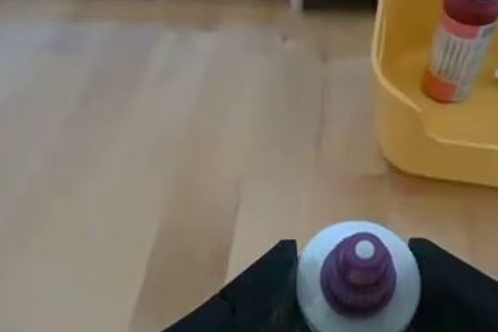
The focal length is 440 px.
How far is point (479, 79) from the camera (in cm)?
32.2
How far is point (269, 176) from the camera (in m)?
0.284
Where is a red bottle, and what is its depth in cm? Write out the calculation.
Pixel: (474, 0)
Edge pixels: (443, 10), (494, 27)
Size in the image = √((494 - 443)² + (27 - 10)²) = 54 px
Real size ≈ 3.2 cm
Depth = focal length · real size / size in the image = 440 · 3.2 / 54 = 26.1 cm
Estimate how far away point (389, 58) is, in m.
0.323
